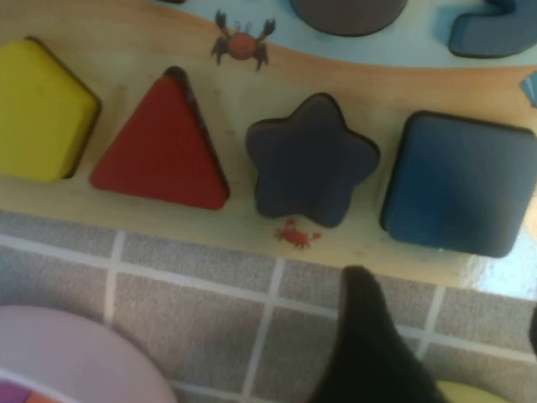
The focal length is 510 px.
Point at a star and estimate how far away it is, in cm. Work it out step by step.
Location: (310, 159)
Edge pixels: (263, 120), (347, 210)
Span in the image = √((347 - 263)² + (210 - 120)²) = 123 px
Physical span ≈ 3.3 cm
Depth = focal length · physical span / span in the image = 510 · 3.3 / 123 = 13.7 cm
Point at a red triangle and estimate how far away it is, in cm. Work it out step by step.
Location: (164, 147)
Edge pixels: (127, 120), (229, 190)
Span in the image = √((229 - 127)² + (190 - 120)²) = 124 px
Physical span ≈ 3.2 cm
Depth = focal length · physical span / span in the image = 510 · 3.2 / 124 = 13.2 cm
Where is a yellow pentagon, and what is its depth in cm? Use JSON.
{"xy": [42, 108], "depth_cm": 13.0}
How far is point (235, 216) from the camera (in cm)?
14.3
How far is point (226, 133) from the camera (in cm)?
13.5
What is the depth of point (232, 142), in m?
0.136
